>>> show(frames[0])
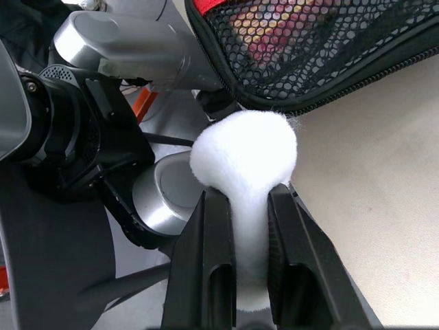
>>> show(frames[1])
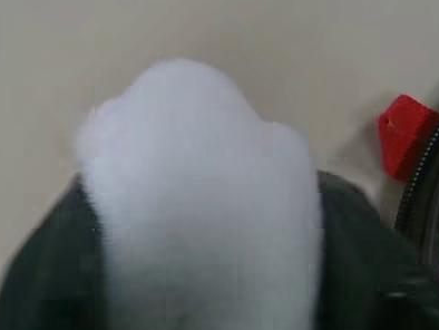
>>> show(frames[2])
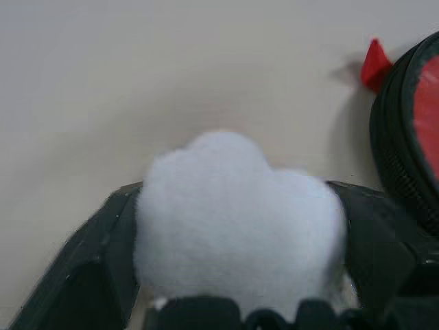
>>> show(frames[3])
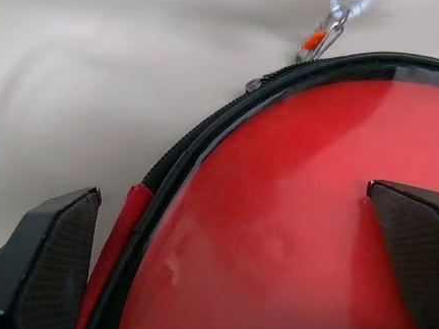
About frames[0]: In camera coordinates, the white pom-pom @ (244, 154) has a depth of 7.8 centimetres.
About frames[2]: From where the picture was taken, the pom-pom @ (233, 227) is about 7.2 centimetres away.
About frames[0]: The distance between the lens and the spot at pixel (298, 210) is 7.1 centimetres.
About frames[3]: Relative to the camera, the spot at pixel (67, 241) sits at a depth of 7.5 centimetres.
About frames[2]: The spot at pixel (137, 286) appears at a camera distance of 7.8 centimetres.
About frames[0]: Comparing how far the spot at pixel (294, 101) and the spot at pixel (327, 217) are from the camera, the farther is the spot at pixel (327, 217).
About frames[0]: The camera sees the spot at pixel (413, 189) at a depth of 14.9 centimetres.
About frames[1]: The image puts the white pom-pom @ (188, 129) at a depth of 7.3 centimetres.
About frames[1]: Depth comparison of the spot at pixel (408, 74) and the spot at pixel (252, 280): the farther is the spot at pixel (408, 74).
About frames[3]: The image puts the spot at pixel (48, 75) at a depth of 14.4 centimetres.
